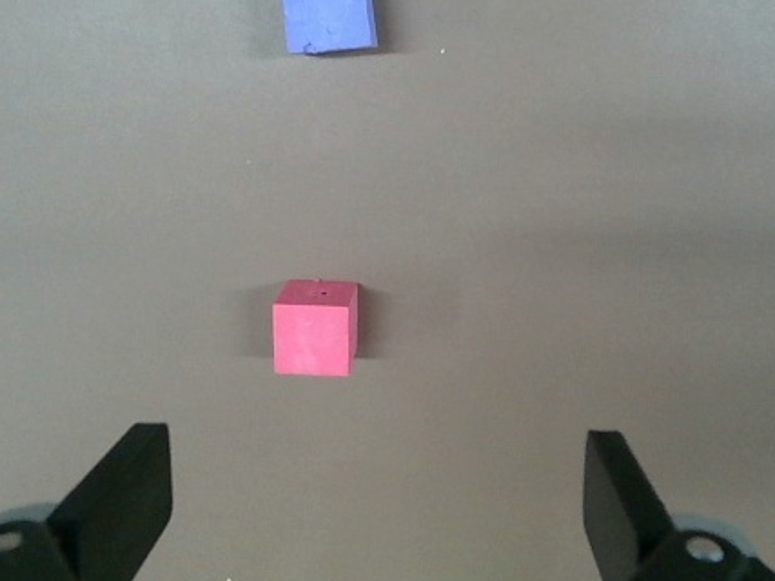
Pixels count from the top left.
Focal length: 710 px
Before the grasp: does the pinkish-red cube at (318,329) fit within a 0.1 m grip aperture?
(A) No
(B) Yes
B
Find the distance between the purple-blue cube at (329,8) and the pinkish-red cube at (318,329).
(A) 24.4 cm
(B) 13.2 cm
A
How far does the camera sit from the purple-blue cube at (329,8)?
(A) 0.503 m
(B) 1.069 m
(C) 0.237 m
A
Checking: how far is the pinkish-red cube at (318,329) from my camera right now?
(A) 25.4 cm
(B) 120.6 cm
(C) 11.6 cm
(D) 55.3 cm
D
